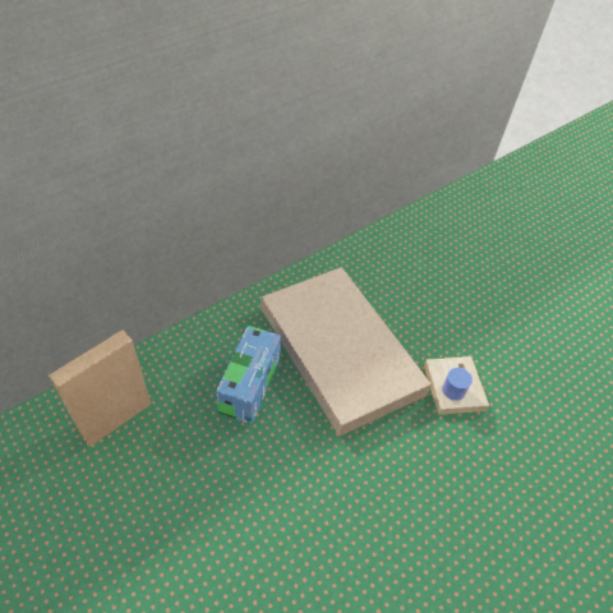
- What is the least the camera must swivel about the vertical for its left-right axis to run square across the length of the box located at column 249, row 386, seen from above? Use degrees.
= 13
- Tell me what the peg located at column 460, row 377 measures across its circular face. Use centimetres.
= 2.6
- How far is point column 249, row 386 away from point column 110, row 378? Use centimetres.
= 13.7
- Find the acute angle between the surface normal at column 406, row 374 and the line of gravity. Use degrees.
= 0
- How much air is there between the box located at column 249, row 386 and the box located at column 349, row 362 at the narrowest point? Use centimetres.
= 1.3
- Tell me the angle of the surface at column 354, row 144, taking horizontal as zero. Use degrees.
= 90
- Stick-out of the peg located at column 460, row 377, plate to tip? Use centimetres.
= 2.5
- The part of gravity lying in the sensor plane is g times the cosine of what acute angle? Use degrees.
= 51
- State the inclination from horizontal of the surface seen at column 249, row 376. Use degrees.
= 0
